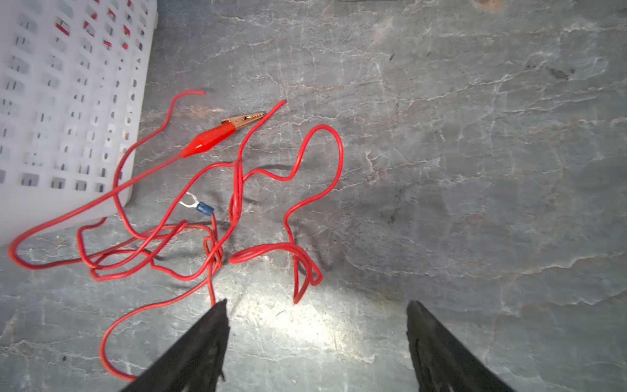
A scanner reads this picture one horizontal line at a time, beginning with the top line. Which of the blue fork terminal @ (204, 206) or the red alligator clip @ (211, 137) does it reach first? The red alligator clip
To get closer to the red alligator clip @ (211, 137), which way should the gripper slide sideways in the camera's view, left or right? Left
